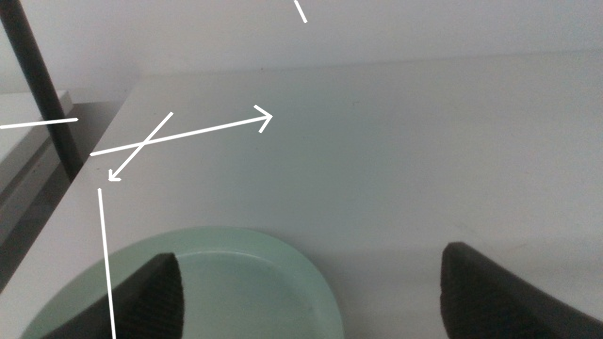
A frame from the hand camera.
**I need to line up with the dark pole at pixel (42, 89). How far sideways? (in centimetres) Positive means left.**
23.4

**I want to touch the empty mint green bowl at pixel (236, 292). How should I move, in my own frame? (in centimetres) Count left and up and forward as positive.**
[4.7, -10.7, 13.8]

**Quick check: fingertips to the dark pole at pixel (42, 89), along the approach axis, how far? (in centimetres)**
28.3

